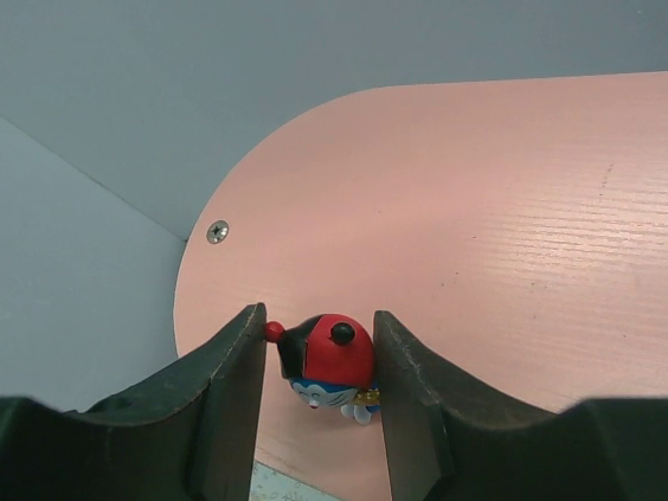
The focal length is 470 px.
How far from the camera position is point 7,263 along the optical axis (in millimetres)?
488

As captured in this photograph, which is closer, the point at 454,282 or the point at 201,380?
the point at 201,380

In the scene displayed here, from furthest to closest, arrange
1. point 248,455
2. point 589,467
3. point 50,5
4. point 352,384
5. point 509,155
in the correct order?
point 50,5
point 509,155
point 352,384
point 248,455
point 589,467

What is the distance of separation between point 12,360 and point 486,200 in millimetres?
507

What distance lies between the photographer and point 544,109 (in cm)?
18.6

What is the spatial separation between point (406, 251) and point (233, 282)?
0.08 metres

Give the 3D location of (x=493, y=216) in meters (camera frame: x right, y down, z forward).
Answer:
(0.060, -0.013, 0.175)

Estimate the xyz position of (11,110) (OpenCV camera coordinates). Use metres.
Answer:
(-0.362, -0.157, 0.512)

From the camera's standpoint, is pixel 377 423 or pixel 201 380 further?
pixel 377 423

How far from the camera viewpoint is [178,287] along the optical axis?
225mm

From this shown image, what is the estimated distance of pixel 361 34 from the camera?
0.45 metres

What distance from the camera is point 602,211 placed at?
0.16 meters

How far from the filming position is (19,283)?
496 mm

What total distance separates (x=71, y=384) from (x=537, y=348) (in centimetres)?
54.4

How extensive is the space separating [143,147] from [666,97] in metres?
0.55

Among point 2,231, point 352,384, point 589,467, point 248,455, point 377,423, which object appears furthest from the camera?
point 2,231

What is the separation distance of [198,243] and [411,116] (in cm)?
12.0

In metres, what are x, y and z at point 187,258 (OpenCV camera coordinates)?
(-0.073, 0.004, 0.231)

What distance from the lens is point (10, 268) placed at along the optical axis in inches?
19.27

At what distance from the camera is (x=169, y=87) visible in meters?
0.50

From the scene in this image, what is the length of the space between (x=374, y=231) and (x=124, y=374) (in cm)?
52.9

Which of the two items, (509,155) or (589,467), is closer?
(589,467)

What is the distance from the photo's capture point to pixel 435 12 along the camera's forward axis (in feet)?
1.44
